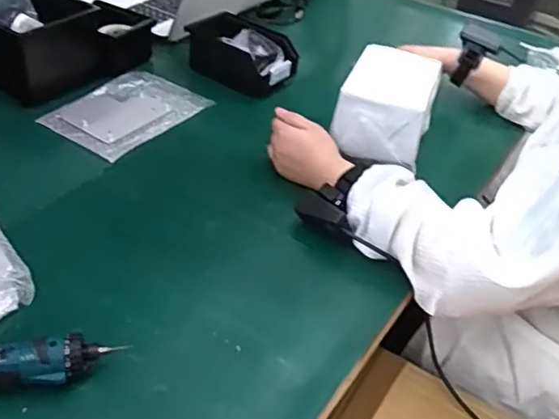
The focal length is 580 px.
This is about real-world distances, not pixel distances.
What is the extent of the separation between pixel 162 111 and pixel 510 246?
52.2 cm

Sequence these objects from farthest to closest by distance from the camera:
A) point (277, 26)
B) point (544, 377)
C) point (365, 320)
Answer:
point (277, 26) → point (544, 377) → point (365, 320)

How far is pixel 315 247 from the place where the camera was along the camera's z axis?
68.4 centimetres

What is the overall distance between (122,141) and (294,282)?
0.328m

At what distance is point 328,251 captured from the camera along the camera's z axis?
681mm

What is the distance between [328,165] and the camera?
27.98 inches

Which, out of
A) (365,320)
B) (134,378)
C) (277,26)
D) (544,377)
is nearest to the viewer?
(134,378)

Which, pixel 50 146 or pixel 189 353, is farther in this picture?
pixel 50 146

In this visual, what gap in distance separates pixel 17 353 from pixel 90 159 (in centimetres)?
33.2

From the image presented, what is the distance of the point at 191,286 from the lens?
24.25 inches

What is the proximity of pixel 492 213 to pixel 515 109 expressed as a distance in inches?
15.49

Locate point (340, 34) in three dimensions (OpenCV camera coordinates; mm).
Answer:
(129, -383, 1252)

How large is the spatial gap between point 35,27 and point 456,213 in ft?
2.055

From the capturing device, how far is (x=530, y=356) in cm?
69.8

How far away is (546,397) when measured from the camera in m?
0.695

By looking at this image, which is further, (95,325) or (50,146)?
(50,146)

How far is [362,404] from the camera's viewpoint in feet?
2.147

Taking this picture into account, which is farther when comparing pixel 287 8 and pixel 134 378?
pixel 287 8

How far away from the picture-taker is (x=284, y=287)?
0.634 m

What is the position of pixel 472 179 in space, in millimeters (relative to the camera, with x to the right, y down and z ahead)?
(286, -46, 879)

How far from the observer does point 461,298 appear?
59.8 cm

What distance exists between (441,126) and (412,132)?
0.797 feet

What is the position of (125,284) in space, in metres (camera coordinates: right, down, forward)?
(-0.162, 0.077, 0.605)
